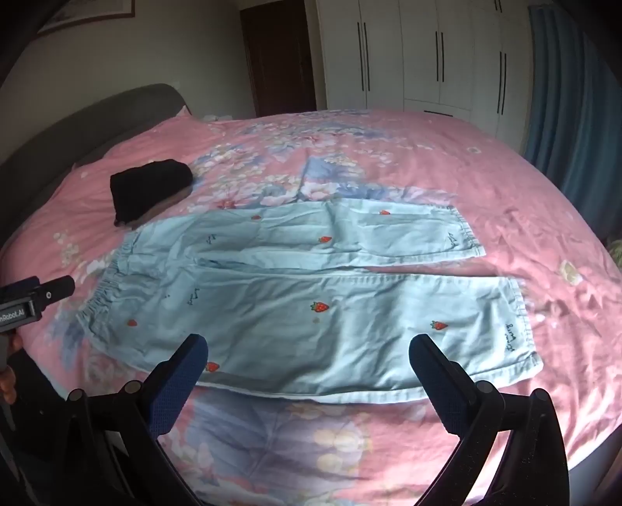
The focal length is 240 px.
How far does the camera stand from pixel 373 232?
0.37 m

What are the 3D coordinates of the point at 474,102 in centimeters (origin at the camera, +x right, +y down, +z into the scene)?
(167.7, -168.8, 158.1)

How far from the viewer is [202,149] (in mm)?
843

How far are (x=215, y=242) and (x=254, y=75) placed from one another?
357.1 cm

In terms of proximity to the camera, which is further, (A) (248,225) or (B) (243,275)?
(A) (248,225)

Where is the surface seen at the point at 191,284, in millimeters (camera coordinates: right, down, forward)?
(-178, 26, 328)

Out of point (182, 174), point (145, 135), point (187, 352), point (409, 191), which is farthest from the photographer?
point (145, 135)

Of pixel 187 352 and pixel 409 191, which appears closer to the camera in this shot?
pixel 187 352

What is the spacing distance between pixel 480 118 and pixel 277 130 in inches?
89.95

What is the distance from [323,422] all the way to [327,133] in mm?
861

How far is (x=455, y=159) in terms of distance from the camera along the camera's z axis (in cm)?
54.6

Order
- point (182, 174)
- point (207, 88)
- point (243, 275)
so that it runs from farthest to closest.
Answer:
point (207, 88), point (182, 174), point (243, 275)

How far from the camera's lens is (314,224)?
39.3 centimetres

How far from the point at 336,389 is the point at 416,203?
14.72 inches

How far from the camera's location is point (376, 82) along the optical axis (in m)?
1.74

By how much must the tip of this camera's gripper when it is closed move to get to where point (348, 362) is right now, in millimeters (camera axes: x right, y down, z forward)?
(37, 59, 96)

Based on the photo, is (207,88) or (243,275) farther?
(207,88)

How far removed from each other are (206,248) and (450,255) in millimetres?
379

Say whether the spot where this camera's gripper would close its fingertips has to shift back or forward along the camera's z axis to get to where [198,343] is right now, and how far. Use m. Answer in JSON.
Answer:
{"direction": "back", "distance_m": 0.034}

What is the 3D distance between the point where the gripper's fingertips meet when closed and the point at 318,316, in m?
0.14

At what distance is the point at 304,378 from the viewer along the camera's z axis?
21.4 centimetres

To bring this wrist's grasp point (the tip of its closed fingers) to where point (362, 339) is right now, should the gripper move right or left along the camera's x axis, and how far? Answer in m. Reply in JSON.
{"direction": "right", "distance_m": 0.054}

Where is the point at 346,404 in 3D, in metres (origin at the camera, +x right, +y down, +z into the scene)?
(0.033, 0.124, 0.189)

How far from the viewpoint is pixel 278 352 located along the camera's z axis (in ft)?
0.81

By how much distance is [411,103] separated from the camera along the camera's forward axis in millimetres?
1820

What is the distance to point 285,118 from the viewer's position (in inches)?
47.43

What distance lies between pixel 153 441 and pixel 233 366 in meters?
0.21
